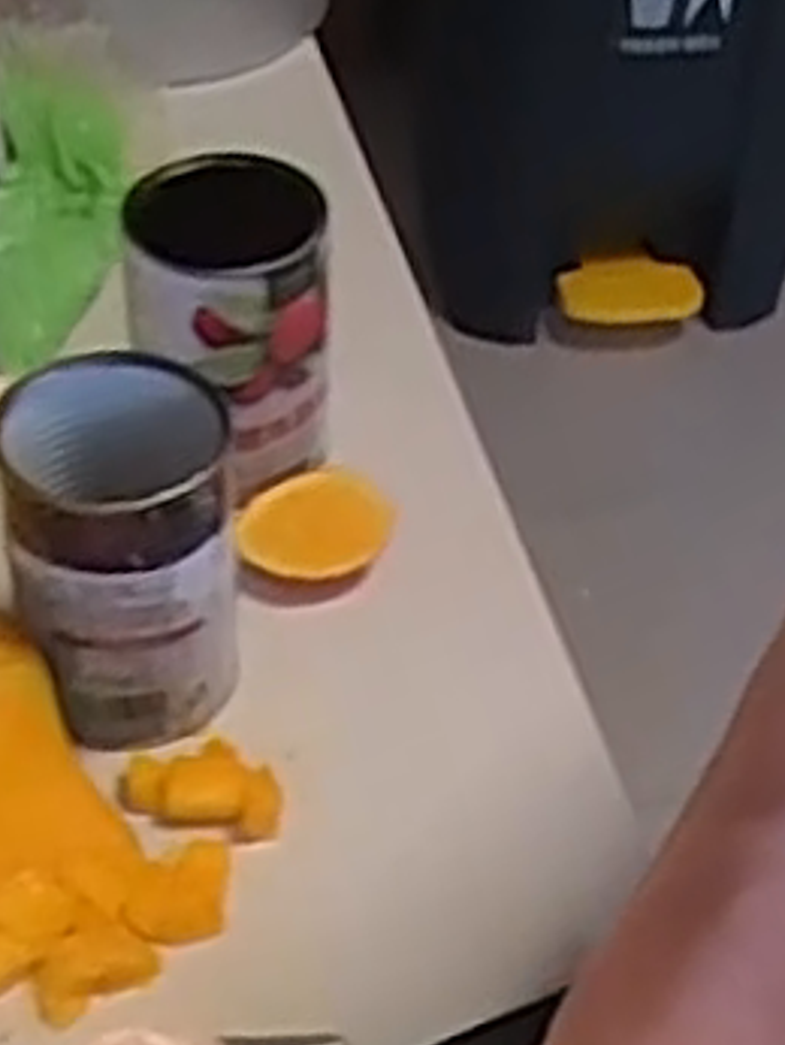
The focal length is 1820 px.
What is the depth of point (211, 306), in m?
0.631
